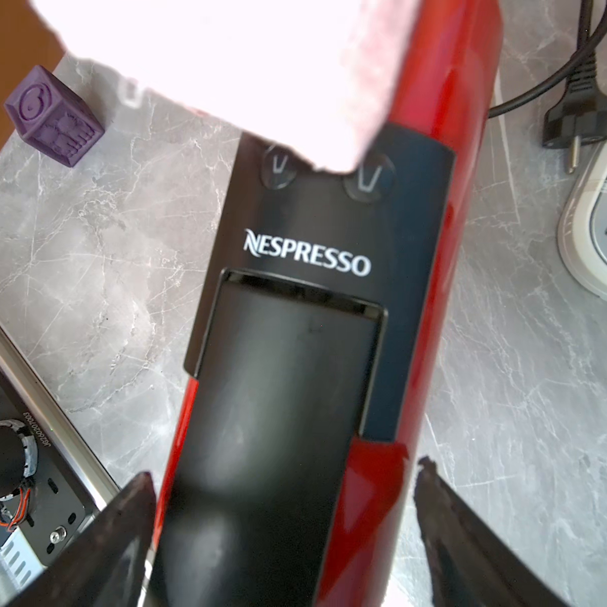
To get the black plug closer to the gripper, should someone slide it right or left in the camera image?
left
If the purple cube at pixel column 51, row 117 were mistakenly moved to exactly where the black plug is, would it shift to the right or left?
right
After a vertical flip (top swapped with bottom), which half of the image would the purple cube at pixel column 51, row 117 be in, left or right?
left
